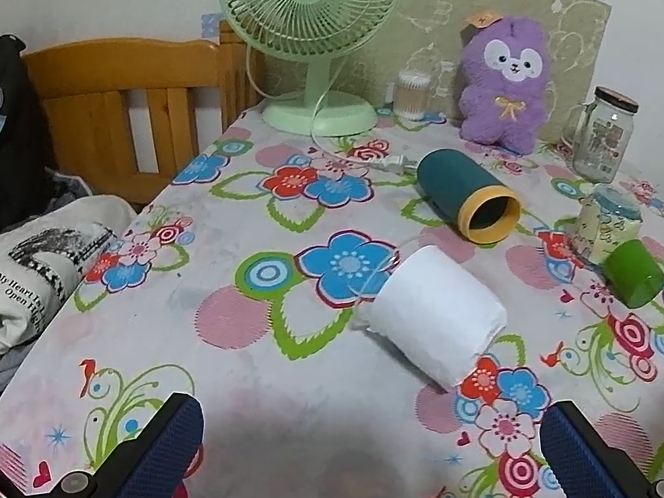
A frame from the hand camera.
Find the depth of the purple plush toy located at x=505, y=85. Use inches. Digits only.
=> 20.5
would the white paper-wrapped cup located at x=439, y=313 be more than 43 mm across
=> yes
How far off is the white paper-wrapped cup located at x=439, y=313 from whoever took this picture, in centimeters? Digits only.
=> 22.7
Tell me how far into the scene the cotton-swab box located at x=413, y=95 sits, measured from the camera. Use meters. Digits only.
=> 0.601
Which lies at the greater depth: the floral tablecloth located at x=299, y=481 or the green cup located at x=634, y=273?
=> green cup
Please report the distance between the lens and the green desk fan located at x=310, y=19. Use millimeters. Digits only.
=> 395
